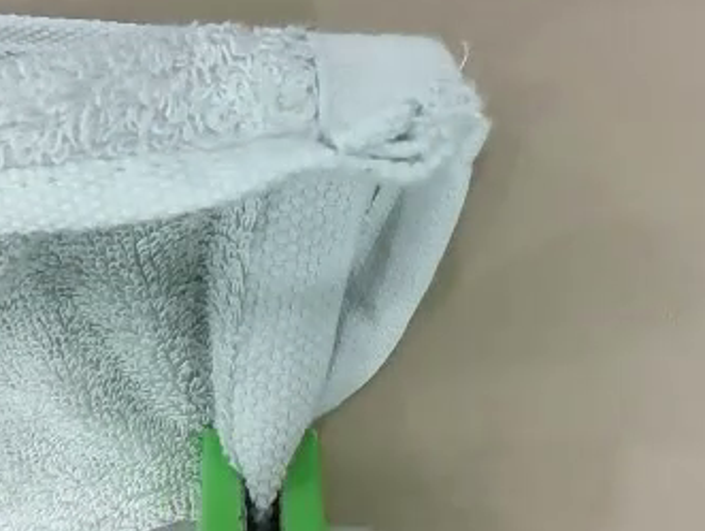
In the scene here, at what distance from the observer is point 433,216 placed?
12.5 centimetres

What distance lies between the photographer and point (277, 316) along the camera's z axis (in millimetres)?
121

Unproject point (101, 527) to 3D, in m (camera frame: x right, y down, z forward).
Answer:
(-0.050, 0.053, 0.144)

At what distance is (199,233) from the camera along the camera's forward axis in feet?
0.408

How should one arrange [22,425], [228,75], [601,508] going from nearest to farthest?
1. [228,75]
2. [22,425]
3. [601,508]

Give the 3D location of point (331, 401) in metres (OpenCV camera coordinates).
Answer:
(-0.004, 0.027, 0.150)

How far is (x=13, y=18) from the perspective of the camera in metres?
0.122

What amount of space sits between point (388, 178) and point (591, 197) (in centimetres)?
4.7

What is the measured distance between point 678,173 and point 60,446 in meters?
0.129

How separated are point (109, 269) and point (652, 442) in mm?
120

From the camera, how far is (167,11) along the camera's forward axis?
0.125m

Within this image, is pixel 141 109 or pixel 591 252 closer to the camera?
pixel 141 109

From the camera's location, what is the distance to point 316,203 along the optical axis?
0.116m

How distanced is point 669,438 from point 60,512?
0.131 metres

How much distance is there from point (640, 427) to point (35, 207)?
129 mm

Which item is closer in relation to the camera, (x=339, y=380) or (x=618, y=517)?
(x=339, y=380)

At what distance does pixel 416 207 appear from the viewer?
4.80 inches

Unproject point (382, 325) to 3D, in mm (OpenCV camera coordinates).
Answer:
(5, 11, 140)

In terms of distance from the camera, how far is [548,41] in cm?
12.9

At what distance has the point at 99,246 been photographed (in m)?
0.125

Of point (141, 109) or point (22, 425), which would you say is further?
point (22, 425)

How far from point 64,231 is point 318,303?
4.2 centimetres

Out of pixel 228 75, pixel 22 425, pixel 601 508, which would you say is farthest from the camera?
pixel 601 508
